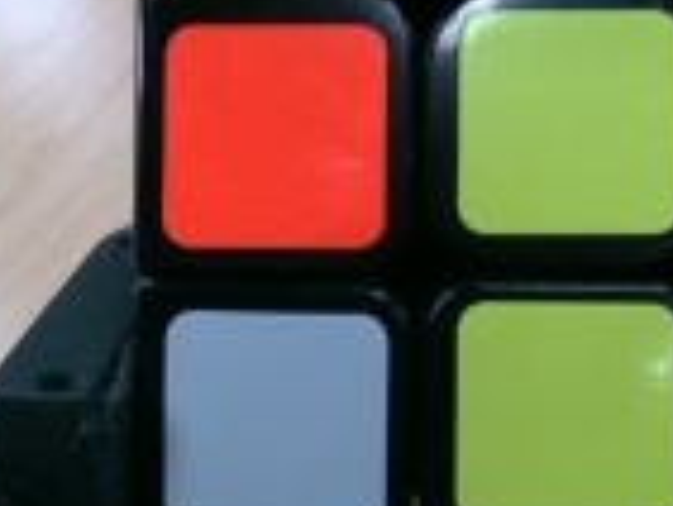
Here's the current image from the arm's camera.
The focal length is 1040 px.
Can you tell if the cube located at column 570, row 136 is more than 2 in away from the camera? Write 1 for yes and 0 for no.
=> 1
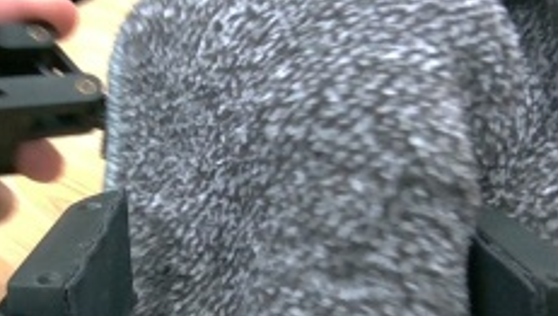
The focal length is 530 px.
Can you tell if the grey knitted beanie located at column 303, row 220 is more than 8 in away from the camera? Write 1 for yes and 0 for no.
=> 0
